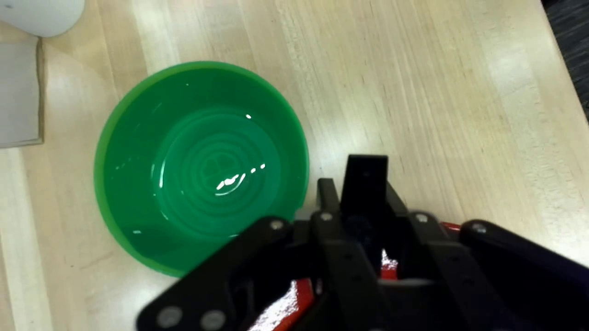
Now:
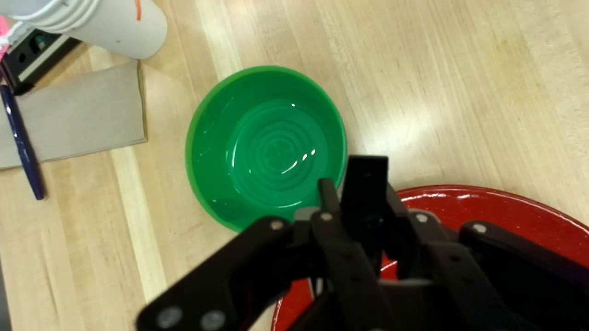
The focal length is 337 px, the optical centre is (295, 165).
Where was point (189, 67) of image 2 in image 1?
[110, 55]
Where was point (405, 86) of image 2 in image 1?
[369, 105]
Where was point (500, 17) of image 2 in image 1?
[467, 44]
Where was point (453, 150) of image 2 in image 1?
[417, 179]
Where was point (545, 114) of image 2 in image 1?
[507, 148]
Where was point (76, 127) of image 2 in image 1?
out of view
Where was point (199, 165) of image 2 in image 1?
[113, 181]
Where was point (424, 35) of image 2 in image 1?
[392, 53]
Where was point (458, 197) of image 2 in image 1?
hidden
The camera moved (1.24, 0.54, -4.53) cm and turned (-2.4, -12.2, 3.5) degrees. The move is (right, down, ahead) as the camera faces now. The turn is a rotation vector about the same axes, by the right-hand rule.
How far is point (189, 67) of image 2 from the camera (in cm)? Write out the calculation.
Same point in image 1: (110, 55)
Lens distortion: small
With the camera's turn undone = (110, 55) rotated by (2.4, 12.2, -3.5) degrees = (187, 58)
Disparity in y = 58 - 67 = -9 px, too small to triangulate
Depth by eye ≈ 32.8 cm
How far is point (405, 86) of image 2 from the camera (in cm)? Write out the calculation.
Same point in image 1: (369, 105)
Lens distortion: small
With the camera's turn undone = (369, 105) rotated by (2.4, 12.2, -3.5) degrees = (446, 78)
Disparity in x = 446 - 405 = 41 px
Pixels from centre = 446 - 295 = 151 px
Depth = (focal length * move right - pixels from centre * move ahead) / disparity = (337 * 1.24 - 151 * (-4.53)) / 41 = (417.88 - (-684.03)) / 41 = 1101.91 / 41 = 26.9 cm
